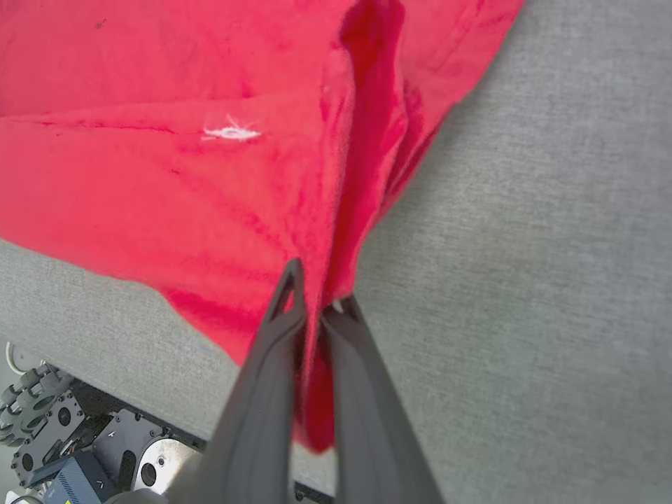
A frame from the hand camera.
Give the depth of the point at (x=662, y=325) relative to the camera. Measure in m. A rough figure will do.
0.13
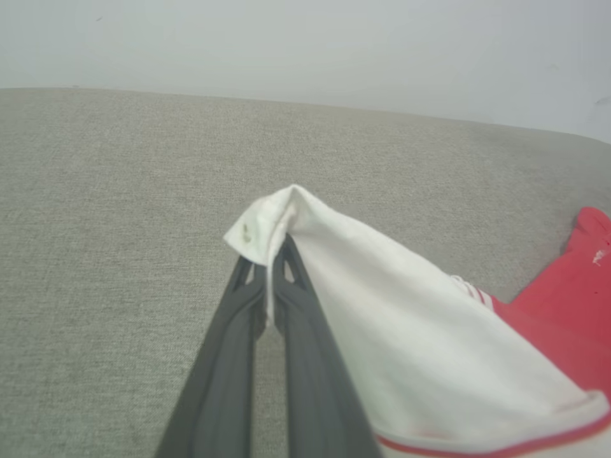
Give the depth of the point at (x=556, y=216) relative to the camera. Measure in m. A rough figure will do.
0.32
